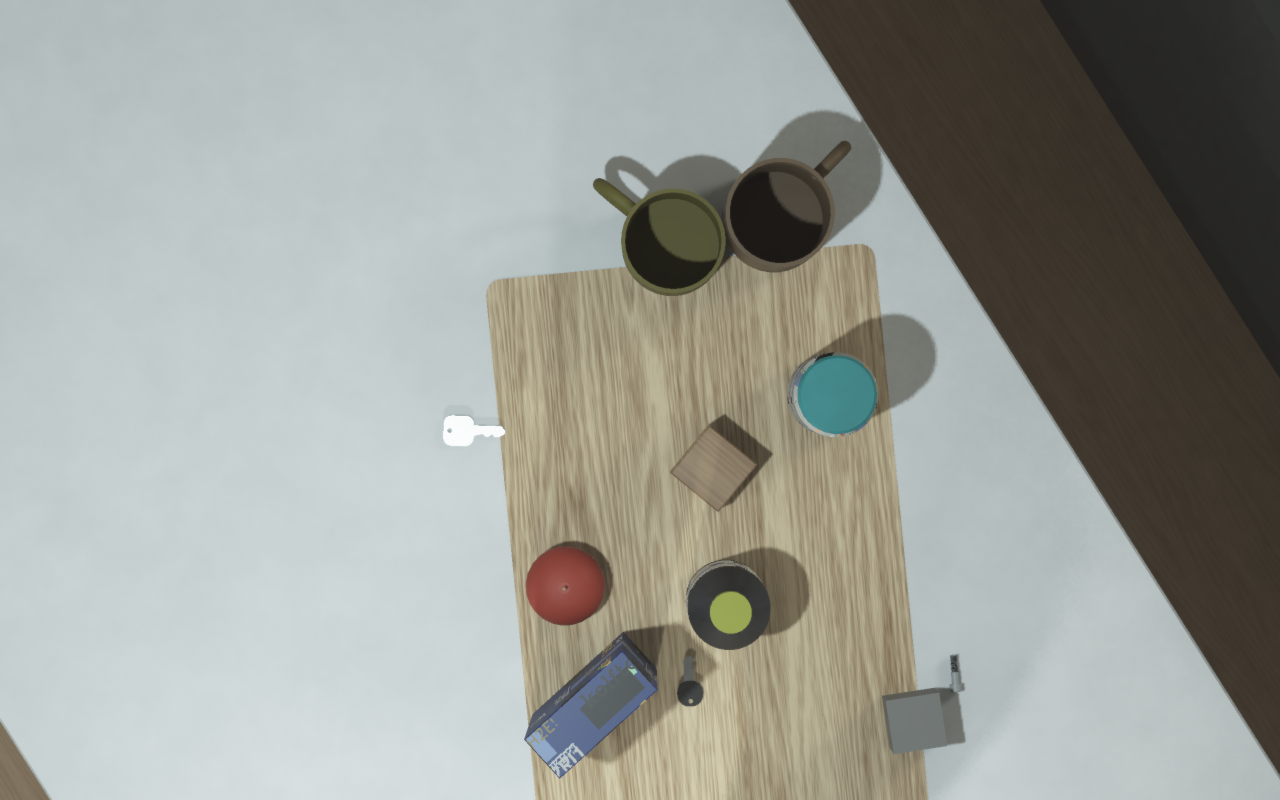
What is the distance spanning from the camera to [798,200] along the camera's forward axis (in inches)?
98.18

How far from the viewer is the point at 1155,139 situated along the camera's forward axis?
2996 millimetres

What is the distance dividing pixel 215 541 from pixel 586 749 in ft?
1.20

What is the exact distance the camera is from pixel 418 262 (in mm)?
2498

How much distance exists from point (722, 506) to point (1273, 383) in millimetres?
870

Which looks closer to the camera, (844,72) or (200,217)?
(200,217)

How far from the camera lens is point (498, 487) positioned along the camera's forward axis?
2.50m

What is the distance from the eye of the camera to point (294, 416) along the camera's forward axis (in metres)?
2.50

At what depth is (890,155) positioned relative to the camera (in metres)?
3.12

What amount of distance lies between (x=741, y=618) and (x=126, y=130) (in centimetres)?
60.9

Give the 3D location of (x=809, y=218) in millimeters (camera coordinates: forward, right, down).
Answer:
(2494, 129, -139)

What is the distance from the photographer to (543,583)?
8.029 feet

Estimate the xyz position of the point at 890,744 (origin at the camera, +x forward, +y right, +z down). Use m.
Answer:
(2.483, 0.190, 0.262)

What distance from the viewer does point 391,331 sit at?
8.198ft

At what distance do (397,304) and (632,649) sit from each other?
0.32 metres

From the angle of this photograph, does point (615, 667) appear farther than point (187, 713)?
No

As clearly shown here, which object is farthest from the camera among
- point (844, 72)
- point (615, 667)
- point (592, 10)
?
point (844, 72)
